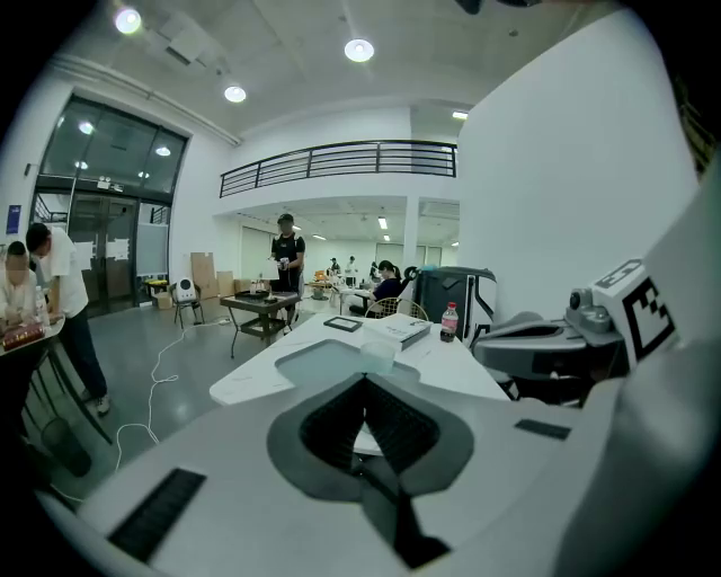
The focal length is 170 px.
What's the spatial distance between the cup at [381, 352] and the tray at [316, 358] in inches? Just the number. 9.1
Kindly provide the distance between the surface at [273, 347] and the surface at [228, 276]. Measure in inches. Just the number. 218.2
In terms of distance from the camera, by what margin does the surface at [470, 197] exceed the cup at [381, 352] in inches? Just the number. 70.2
Which is nearer to us in this shot, the tray at [316, 358] or the surface at [371, 351]? surface at [371, 351]
Does the surface at [462, 347] sit beyond the 10 in mark from the camera? Reply YES or NO. YES
I want to know how far the surface at [228, 276] is from the camera. Measure in inches. Just the number. 175.7
